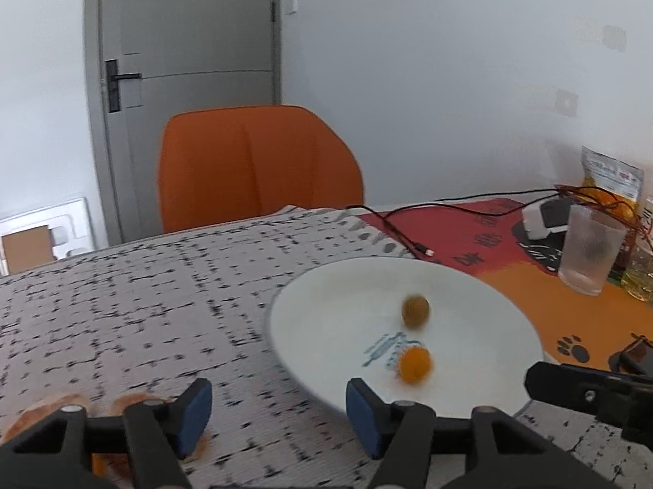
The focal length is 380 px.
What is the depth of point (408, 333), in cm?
29.5
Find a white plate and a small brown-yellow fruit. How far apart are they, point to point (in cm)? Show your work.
White plate: at (336, 328), depth ≈ 29.4 cm
Small brown-yellow fruit: at (414, 308), depth ≈ 29.2 cm
Gap in the image plane ≈ 6.7 cm
Depth gap = 29.4 - 29.2 = 0.2 cm
Straight-line distance = sqrt(gap in the image plane^2 + depth gap^2) = sqrt(6.7^2 + 0.2^2) = 6.7 cm
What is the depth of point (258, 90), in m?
1.560
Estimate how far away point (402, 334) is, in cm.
29.5
